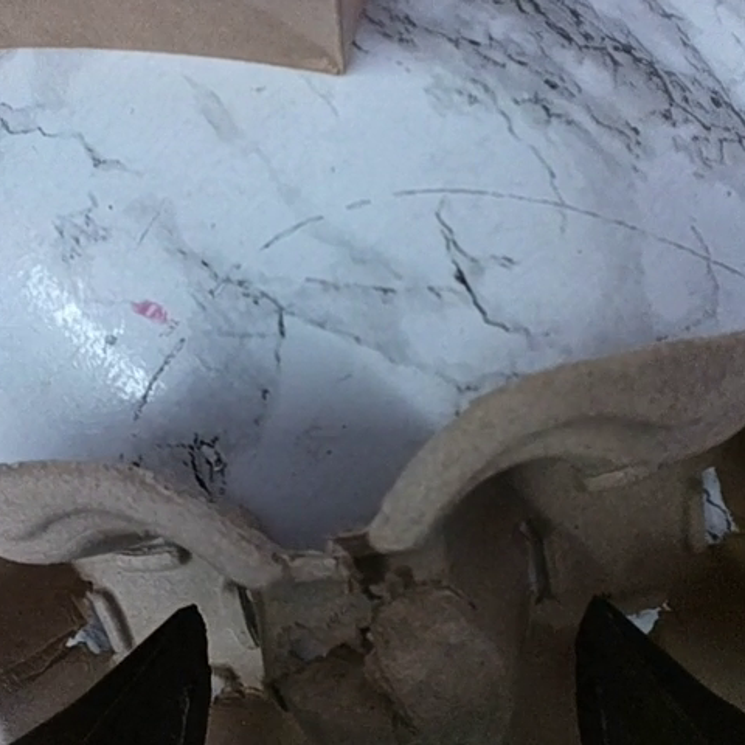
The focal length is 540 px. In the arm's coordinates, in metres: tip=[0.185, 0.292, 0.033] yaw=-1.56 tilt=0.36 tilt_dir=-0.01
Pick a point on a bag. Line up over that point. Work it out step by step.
Bag: pixel (304, 34)
Going straight down, the gripper lands at: (393, 639)
Gap right in the picture ≈ -0.015 m
Gap up in the picture ≈ 0.114 m
Picture right, in the arm's axes = (cos(yaw), sin(yaw)) = (cos(-1.56), sin(-1.56)) = (0.011, -1.000)
Picture up, in the arm's axes = (-sin(yaw), cos(yaw)) = (1.000, 0.011)
Move = gap right * picture right + gap up * picture up = -0.015 * (0.011, -1.000) + 0.114 * (1.000, 0.011) = (0.114, 0.016) m
Target = tip + move = (0.185, 0.292) + (0.114, 0.016) = (0.299, 0.308) m
Length of the move = sqrt(0.114^2 + 0.016^2) = 0.115 m
Lined up before the move (within 0.02 m)? 0.115 >= 0.02, so no
